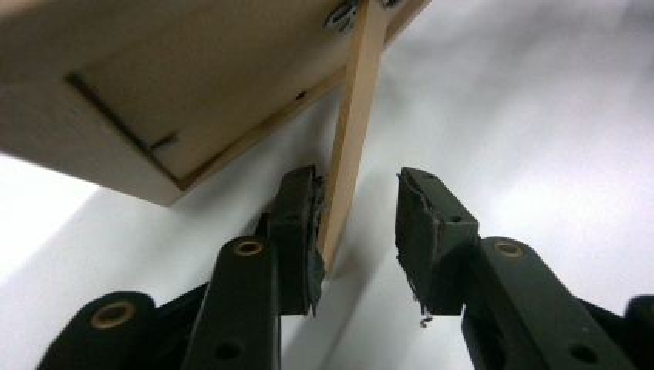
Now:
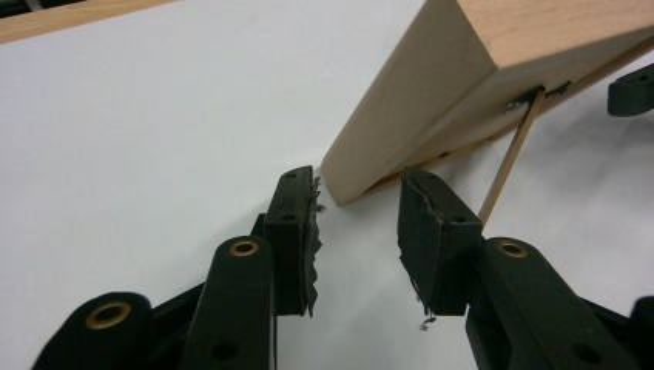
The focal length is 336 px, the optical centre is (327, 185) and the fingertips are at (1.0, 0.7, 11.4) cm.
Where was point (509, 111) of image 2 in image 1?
[348, 27]
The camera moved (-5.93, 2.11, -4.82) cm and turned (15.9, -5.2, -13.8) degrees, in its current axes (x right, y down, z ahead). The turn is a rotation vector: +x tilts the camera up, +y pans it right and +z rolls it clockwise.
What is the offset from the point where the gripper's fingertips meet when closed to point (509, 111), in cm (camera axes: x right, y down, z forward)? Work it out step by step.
Same point in image 1: (348, 27)
Lens distortion: small
Corrected for the turn = (348, 27) rotated by (-15.9, 5.2, 13.8) degrees = (400, 140)
Shift in x = 400 − 509 = -109 px
Pixels from centre = 400 − 327 = 73 px
Depth = (focal length × move right − pixels from centre × move ahead) ÷ shift = (336 × (-5.93) − 73 × (-4.82)) ÷ (-109) = (-1992.48 − (-351.86)) ÷ (-109) = -1640.62 ÷ (-109) = 15.1 cm
Right of the camera = (x − centre x) × depth ÷ focal length = (509 − 327) × 15.1 ÷ 336 = 8.2 cm
Down from the camera = (y − centre y) × depth ÷ focal length = (111 − 185) × 15.1 ÷ 336 = -3.3 cm
Offset = (right, down, depth) − fingertips = (8.2, -3.3, 15.1) − (1.0, 0.7, 11.4) = (7.2, -4.0, 3.7) cm
Between the fingers? no
